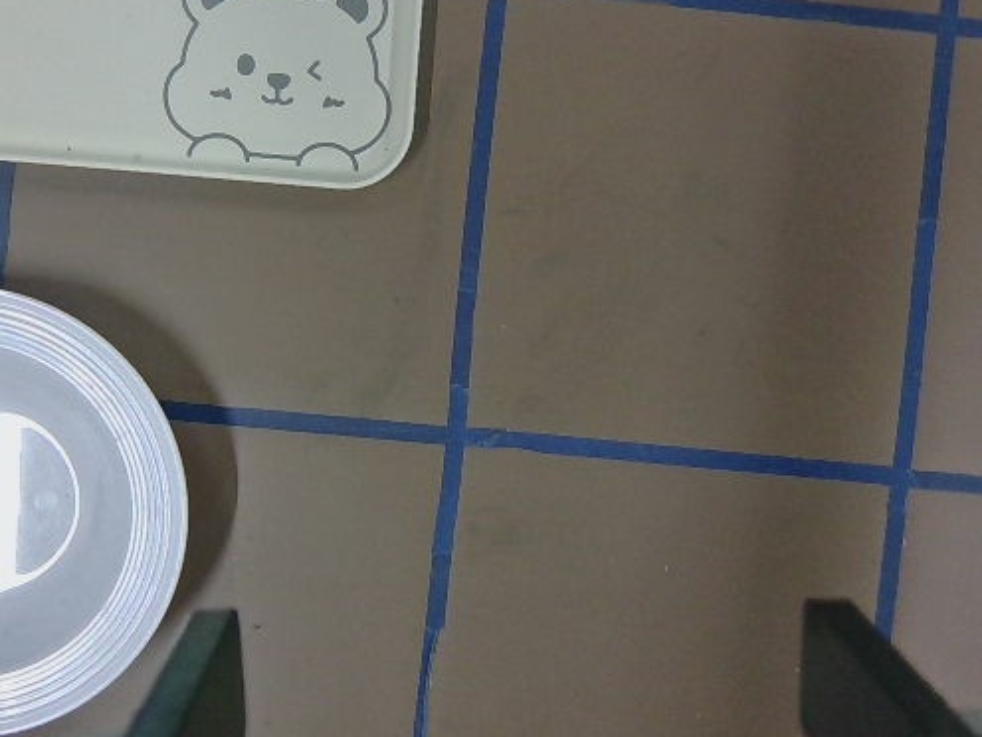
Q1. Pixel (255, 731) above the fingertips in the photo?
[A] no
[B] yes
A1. A

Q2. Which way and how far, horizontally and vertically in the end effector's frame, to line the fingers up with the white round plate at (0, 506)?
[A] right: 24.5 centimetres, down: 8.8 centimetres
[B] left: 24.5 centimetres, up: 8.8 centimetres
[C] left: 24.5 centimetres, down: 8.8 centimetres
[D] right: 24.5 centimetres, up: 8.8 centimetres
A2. C

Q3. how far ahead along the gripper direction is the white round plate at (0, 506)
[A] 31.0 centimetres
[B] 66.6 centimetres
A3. A

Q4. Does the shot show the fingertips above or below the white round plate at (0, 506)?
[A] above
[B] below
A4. B

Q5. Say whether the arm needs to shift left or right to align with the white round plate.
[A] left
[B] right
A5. A

